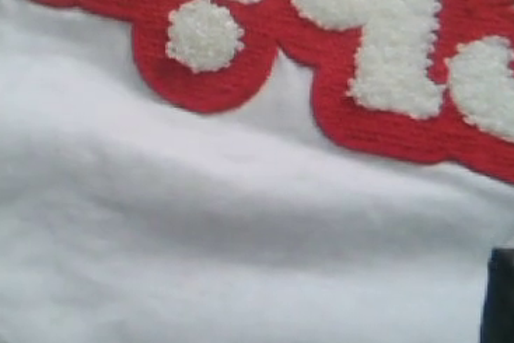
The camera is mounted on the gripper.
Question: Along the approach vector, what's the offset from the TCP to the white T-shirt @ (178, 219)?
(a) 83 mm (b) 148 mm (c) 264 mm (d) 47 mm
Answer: (d)

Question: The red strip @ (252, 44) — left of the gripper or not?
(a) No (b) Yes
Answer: (a)

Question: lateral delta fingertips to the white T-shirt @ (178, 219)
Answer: Left by 8 mm.

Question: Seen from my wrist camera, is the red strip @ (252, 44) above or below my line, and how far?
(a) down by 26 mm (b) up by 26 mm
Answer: (b)

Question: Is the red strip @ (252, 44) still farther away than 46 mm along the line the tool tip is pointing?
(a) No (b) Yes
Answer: (b)

